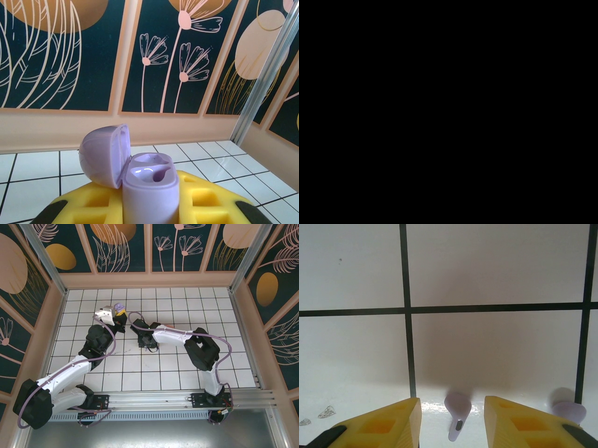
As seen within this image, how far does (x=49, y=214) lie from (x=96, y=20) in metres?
0.471

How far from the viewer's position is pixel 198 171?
57.5cm

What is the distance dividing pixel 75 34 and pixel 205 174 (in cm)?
53.4

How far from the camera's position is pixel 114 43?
0.481 meters

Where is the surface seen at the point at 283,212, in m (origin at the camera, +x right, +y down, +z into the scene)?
(0.365, 0.271, 0.497)

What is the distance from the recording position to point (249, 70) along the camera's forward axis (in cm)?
72.5

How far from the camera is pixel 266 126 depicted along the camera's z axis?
29.99 inches

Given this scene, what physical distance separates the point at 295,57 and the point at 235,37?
0.258 meters

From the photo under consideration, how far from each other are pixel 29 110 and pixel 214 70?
0.589m

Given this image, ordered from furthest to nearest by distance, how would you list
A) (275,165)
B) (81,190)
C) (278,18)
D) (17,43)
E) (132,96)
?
(275,165) → (278,18) → (132,96) → (17,43) → (81,190)

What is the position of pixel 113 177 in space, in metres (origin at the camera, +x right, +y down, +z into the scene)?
(-0.012, 0.022, 0.063)

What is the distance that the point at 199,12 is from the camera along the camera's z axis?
21.07 inches

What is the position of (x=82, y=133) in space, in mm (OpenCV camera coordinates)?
(-200, 63, 562)

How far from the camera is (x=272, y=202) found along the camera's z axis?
52.5 centimetres

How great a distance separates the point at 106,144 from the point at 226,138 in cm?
90.2

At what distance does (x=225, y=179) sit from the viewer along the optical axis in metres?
0.568

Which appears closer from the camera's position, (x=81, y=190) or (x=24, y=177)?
(x=81, y=190)

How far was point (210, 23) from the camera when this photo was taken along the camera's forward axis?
56.5 cm

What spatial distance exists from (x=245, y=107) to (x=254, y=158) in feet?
0.741

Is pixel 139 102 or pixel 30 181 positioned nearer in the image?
pixel 30 181

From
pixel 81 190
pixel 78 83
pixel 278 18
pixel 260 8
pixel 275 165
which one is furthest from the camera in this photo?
pixel 275 165

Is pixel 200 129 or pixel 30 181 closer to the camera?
pixel 30 181

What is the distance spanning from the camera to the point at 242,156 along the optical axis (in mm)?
726
